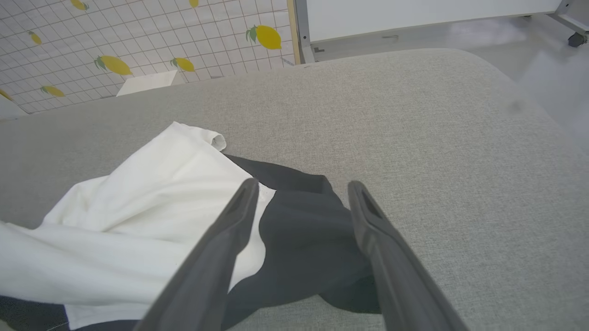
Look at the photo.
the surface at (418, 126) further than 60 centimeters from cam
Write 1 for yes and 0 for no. 0
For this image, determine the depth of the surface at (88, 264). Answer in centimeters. 17.3
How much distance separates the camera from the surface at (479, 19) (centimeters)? 105.8
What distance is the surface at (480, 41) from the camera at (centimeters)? 101.4
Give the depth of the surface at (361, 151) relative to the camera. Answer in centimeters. 26.2
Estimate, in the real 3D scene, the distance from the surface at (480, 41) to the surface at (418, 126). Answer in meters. 1.137
